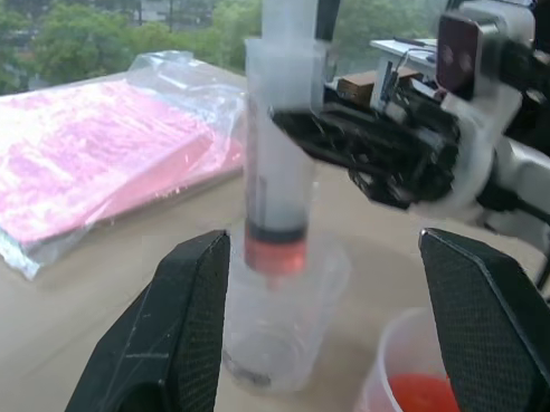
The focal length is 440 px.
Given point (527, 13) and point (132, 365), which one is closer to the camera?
point (132, 365)

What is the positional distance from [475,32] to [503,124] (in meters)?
0.052

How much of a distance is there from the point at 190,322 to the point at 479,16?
0.724 feet

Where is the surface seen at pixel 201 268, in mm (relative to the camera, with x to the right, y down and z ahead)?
(-12, 11, 75)

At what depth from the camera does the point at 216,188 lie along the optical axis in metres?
0.472

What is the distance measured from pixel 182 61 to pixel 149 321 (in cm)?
61.3

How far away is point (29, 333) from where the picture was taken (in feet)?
0.929

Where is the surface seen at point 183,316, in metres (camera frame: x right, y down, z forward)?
(-0.013, 0.016, 0.065)

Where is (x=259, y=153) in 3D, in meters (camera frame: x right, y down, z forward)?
(-0.007, -0.026, 0.221)

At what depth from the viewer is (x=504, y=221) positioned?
259 millimetres

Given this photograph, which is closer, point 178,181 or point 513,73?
point 513,73

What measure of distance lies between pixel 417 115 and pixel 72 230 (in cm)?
28.2

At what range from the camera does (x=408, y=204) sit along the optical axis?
255 millimetres

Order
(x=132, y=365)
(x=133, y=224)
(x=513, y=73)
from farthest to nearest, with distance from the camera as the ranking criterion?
(x=133, y=224) > (x=513, y=73) > (x=132, y=365)

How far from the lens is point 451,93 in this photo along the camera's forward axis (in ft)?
0.786

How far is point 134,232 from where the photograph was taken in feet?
1.278

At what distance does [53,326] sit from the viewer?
290mm

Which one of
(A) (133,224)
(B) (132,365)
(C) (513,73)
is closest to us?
(B) (132,365)

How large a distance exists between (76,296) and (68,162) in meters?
0.161

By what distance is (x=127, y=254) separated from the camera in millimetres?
365

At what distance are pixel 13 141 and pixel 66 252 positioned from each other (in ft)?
0.522

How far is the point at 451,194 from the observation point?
0.244 metres

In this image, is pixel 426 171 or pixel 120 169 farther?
pixel 120 169
